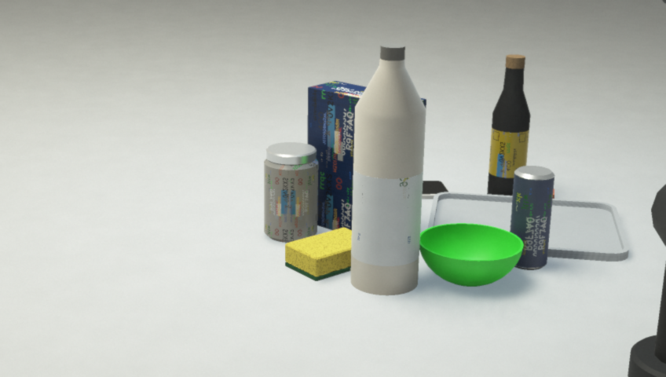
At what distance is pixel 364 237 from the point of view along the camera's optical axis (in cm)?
131.9

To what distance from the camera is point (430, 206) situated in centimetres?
166.3

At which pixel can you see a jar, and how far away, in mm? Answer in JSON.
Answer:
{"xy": [290, 192], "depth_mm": 1472}

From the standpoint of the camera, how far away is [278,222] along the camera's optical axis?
1.49 metres

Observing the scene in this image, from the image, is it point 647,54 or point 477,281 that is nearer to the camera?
point 477,281

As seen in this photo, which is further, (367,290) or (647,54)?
(647,54)

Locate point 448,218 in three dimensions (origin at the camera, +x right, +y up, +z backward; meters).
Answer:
(0.177, -0.046, -1.603)

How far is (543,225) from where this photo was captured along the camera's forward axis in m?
1.40

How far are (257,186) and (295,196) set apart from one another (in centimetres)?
27.9

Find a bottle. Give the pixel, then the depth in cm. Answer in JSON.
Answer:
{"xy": [509, 129], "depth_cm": 165.8}

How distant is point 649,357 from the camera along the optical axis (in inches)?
43.60

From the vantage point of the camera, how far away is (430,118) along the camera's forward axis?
220.3cm

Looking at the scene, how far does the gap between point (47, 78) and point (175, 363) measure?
151.1 cm

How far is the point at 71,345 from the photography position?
3.891 ft

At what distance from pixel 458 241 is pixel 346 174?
19.1cm

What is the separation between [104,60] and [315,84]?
59.4 cm

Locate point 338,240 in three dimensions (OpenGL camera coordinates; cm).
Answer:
(0.7, -7.1, -142.2)

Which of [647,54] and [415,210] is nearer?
[415,210]

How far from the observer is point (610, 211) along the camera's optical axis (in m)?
1.64
